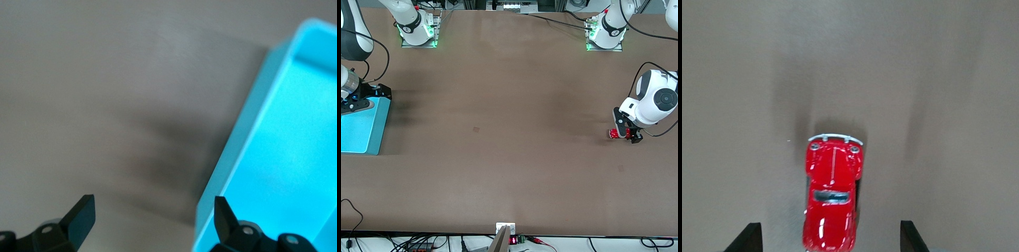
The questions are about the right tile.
Measured at the fingertips, my distance to the toy at pixel (831, 195) is 2.2 cm.
